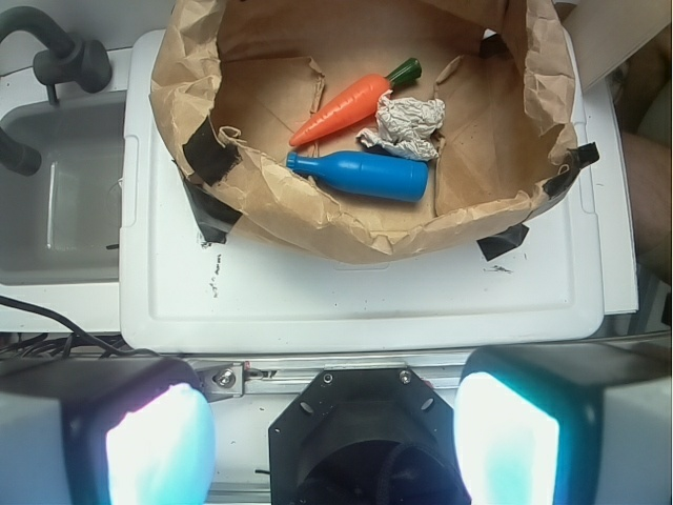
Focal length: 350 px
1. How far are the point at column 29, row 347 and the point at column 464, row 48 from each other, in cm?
47.2 centimeters
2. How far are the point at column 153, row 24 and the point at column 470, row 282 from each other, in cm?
36.4 centimeters
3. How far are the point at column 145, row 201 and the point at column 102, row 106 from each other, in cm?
11.1 centimeters
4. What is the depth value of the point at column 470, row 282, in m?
0.280 meters
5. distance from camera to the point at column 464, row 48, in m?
0.290 meters
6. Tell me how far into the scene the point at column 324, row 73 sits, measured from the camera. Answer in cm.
29.7 centimeters
